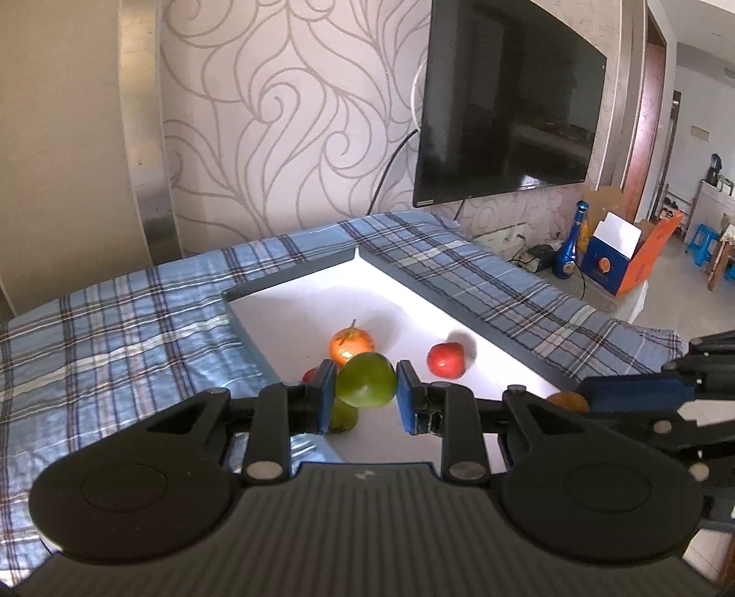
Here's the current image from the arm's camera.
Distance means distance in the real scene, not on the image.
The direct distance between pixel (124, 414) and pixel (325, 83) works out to 0.574 m.
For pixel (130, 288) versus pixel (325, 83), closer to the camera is pixel (130, 288).
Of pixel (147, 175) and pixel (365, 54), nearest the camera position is pixel (147, 175).
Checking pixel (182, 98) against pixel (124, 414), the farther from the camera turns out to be pixel (182, 98).
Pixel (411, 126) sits 0.674 m from the camera.
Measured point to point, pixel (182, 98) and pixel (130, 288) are 0.296 m apart.
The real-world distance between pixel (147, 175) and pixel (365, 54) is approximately 0.433 m.
